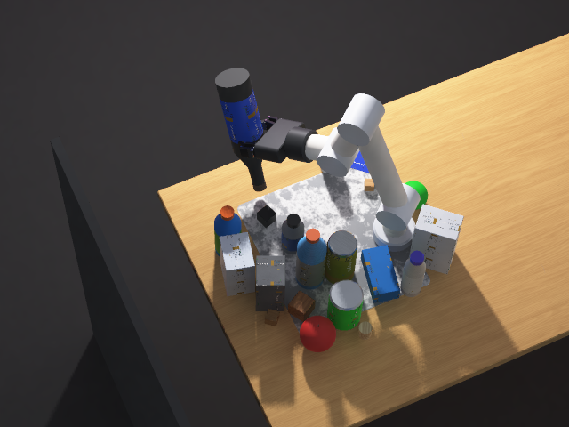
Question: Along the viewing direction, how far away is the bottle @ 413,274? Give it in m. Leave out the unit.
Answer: 3.2

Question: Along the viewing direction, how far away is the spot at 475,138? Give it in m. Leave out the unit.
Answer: 3.5

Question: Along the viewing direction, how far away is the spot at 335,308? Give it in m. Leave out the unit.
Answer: 3.2

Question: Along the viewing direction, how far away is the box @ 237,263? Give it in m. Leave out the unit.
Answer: 3.2

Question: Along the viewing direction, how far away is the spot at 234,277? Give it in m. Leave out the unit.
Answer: 3.2

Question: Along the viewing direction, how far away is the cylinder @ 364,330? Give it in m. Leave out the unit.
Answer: 3.2

